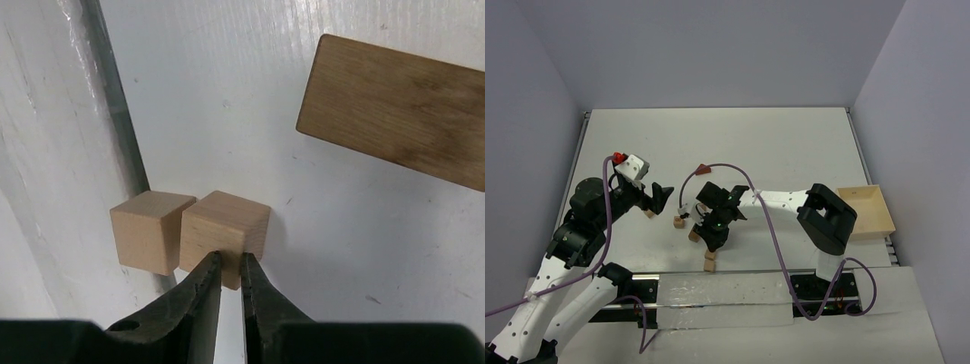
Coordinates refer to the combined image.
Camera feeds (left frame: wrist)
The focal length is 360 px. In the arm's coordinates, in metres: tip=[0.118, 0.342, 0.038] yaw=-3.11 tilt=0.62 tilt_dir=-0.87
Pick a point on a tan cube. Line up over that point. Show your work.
Tan cube: at (228, 222)
Spot straight below the gripper: (231, 260)
Offset right in the picture: about -0.003 m
Offset up in the picture: about 0.015 m
Picture right, in the arm's axes = (cos(yaw), sin(yaw)) = (cos(-3.11), sin(-3.11)) = (-1.000, -0.032)
Picture up, in the arm's axes = (-sin(yaw), cos(yaw)) = (0.032, -1.000)
Move = offset right * picture right + offset up * picture up = -0.003 * (-1.000, -0.032) + 0.015 * (0.032, -1.000) = (0.003, -0.015) m
Goal = tip + move = (0.118, 0.342) + (0.003, -0.015) = (0.121, 0.327) m
Length of the move = sqrt(0.003^2 + (-0.015)^2) = 0.015 m
Lined up to begin with (within 0.02 m)? 0.015 < 0.02, so yes
